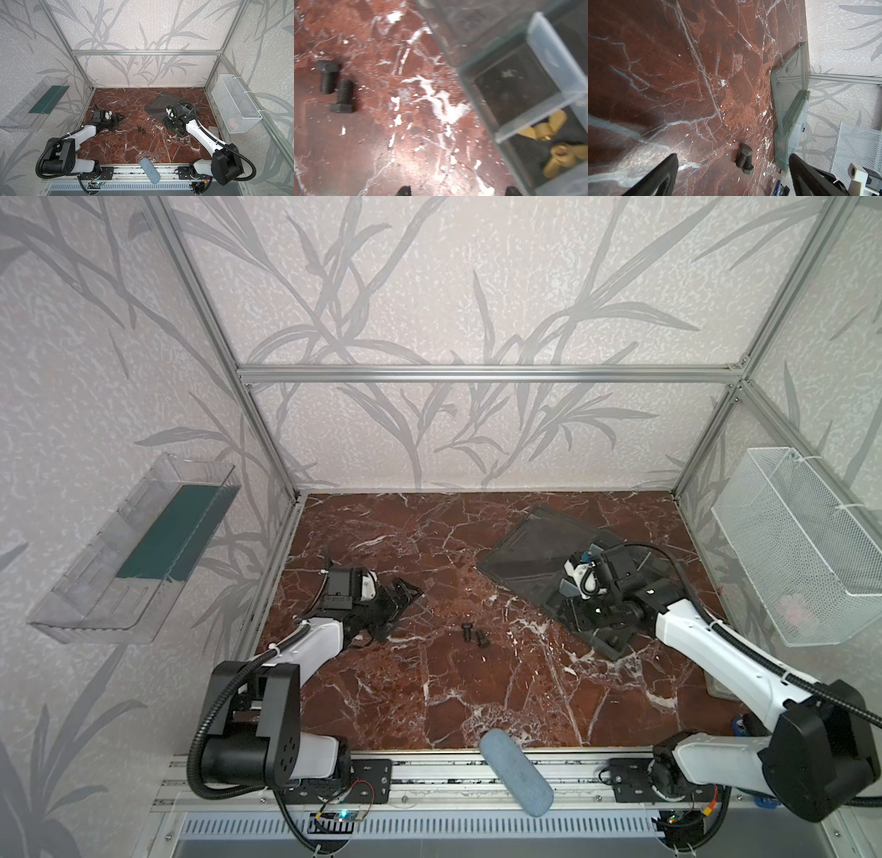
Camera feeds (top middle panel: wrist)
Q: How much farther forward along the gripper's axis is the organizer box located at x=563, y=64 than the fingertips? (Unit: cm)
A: 6.6 cm
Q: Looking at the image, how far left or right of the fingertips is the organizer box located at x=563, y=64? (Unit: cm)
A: right 8.2 cm
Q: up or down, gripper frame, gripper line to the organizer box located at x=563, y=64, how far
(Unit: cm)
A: up 4.5 cm
